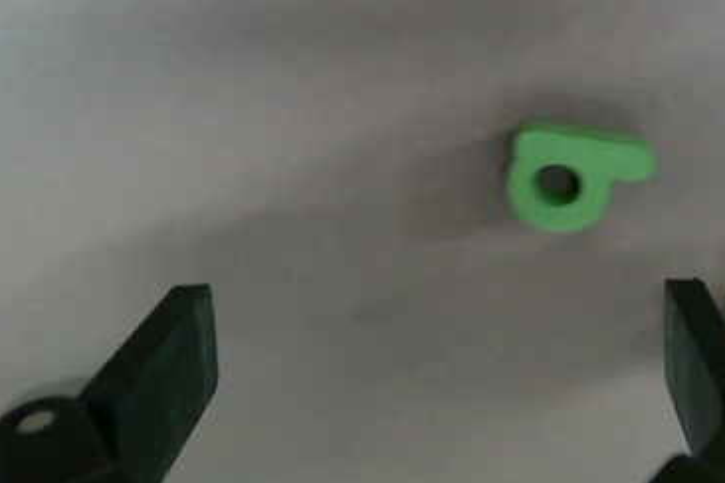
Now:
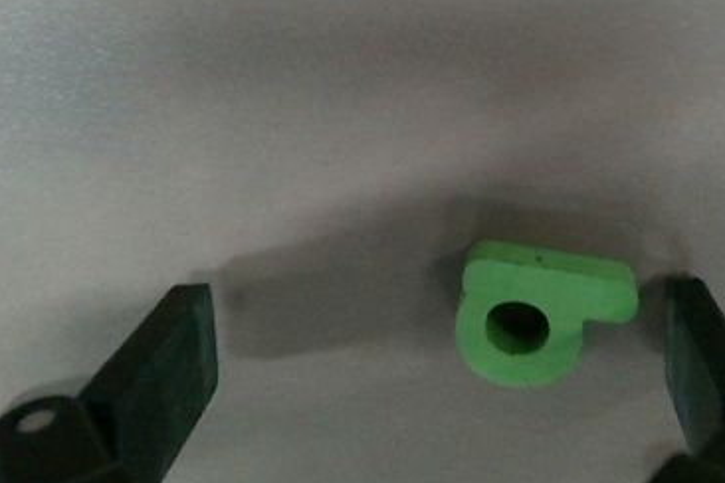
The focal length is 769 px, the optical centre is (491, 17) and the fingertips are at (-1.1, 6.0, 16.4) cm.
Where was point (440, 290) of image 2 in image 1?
[494, 157]
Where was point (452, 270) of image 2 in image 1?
[504, 141]
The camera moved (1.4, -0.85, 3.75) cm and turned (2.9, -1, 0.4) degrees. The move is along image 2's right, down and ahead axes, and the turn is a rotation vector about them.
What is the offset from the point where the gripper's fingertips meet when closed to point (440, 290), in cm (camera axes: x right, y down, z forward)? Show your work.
In image 1: (494, 157)
Lens distortion: small
With the camera's turn undone = (494, 157) rotated by (-2.9, 1, -0.4) degrees = (509, 198)
Disparity in y = 198 - 290 = -92 px
Pixels from centre = 198 - 17 = 181 px
Depth = (focal length * move down - pixels from centre * move ahead) / disparity = (769 * (-0.85) - 181 * 3.75) / (-92) = (-653.65 - 678.75) / (-92) = -1332.4 / (-92) = 14.5 cm
Right of the camera = (x - centre x) * depth / focal length = (440 - 491) * 14.5 / 769 = -1.0 cm
Down from the camera = (y - centre y) * depth / focal length = (290 - 17) * 14.5 / 769 = 5.1 cm
From the fingertips = (right, down, depth) - fingertips = (-1.0, 5.1, 14.5) - (-1.1, 6.0, 16.4) = (0.1, -0.9, -1.9) cm
Between the fingers? maybe
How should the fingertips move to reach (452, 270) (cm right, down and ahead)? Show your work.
In image 1: (504, 141)
Lens distortion: small
With the camera's turn undone = (504, 141) rotated by (-2.9, 1, -0.4) degrees = (519, 181)
Disparity in y = 181 - 270 = -89 px
Pixels from centre = 181 - 17 = 164 px
Depth = (focal length * move down - pixels from centre * move ahead) / disparity = (769 * (-0.85) - 164 * 3.75) / (-89) = (-653.65 - 615) / (-89) = -1268.65 / (-89) = 14.3 cm
Right of the camera = (x - centre x) * depth / focal length = (452 - 491) * 14.3 / 769 = -0.7 cm
Down from the camera = (y - centre y) * depth / focal length = (270 - 17) * 14.3 / 769 = 4.7 cm
From the fingertips = (right, down, depth) - fingertips = (-0.7, 4.7, 14.3) - (-1.1, 6.0, 16.4) = (0.4, -1.3, -2.1) cm
Between the fingers? maybe
